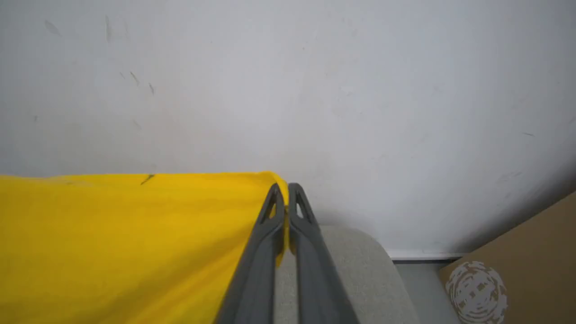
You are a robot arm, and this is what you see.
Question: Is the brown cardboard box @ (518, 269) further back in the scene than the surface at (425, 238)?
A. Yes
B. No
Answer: B.

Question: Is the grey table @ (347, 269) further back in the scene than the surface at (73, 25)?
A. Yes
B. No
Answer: A.

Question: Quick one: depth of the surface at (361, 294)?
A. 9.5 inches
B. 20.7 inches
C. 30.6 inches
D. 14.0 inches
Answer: D.

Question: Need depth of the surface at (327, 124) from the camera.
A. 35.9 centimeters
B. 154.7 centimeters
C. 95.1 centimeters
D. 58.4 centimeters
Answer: A.

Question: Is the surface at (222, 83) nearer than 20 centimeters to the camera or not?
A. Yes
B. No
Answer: B.

